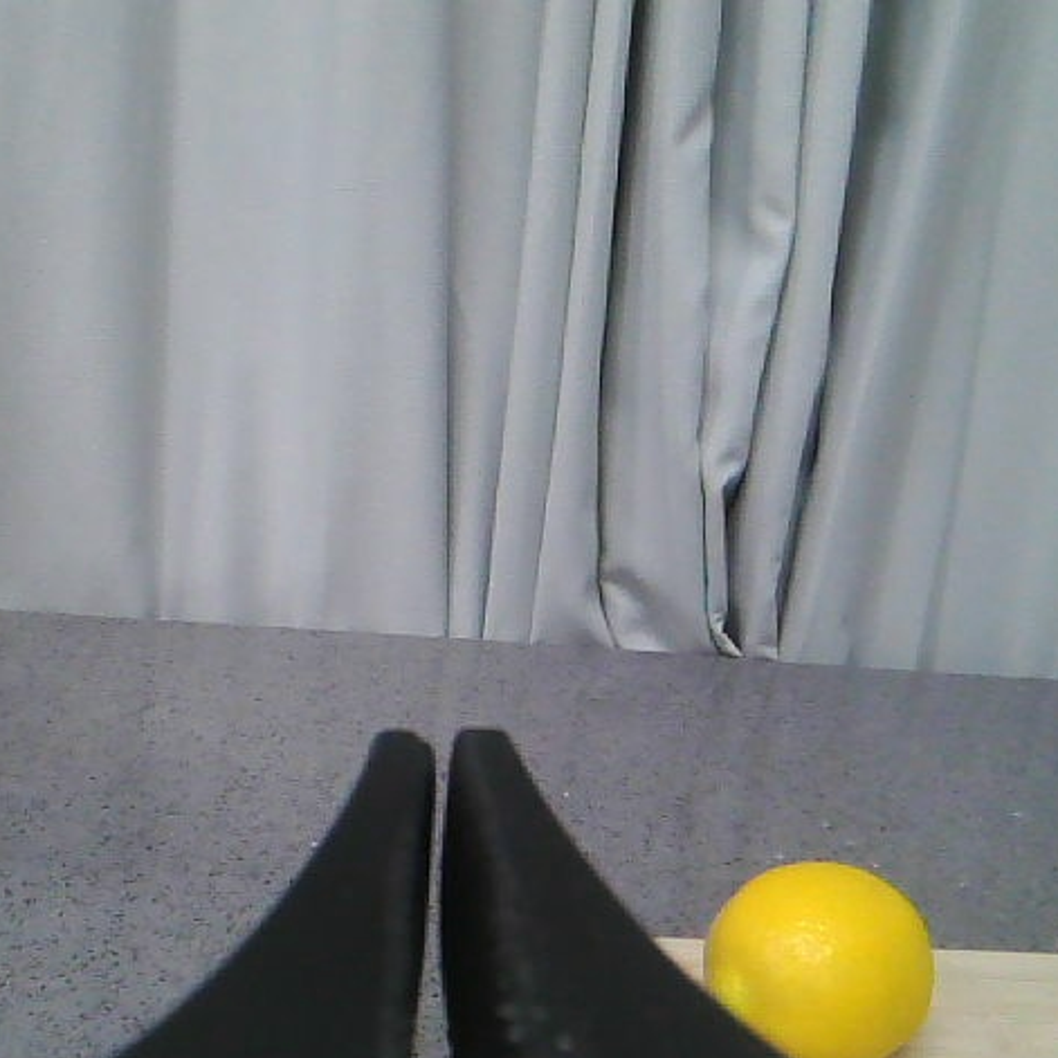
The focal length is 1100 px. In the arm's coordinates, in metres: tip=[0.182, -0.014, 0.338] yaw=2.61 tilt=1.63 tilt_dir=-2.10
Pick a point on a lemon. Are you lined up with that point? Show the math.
Lemon: at (818, 953)
Where the gripper would land, going straight down: below the picture
Offset right in the picture: about 0.136 m
Offset up in the picture: about 0.193 m
Picture right, in the arm's axes = (cos(yaw), sin(yaw)) = (cos(2.61), sin(2.61)) = (-0.862, 0.507)
Picture up, in the arm's axes = (-sin(yaw), cos(yaw)) = (-0.507, -0.862)
Move = offset right * picture right + offset up * picture up = 0.136 * (-0.862, 0.507) + 0.193 * (-0.507, -0.862) = (-0.215, -0.097) m
Target = tip + move = (0.182, -0.014) + (-0.215, -0.097) = (-0.033, -0.111) m
Length of the move = sqrt((-0.215)^2 + (-0.097)^2) = 0.236 m
Lined up (within 0.02 m)? 0.236 >= 0.02, so no
